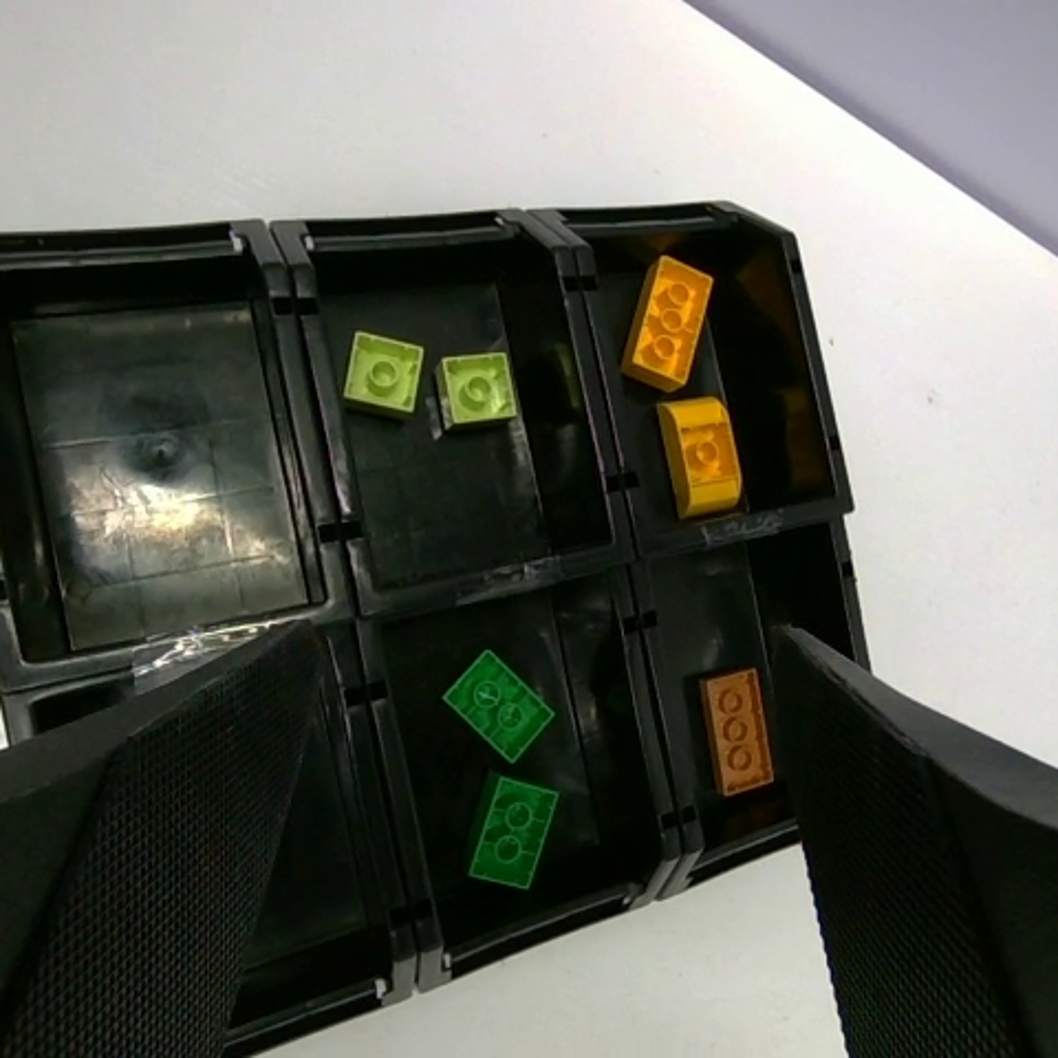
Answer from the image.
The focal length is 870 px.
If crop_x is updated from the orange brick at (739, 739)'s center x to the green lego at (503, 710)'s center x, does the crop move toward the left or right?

Left.

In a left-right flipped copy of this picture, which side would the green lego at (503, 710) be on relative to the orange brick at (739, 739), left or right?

Right.

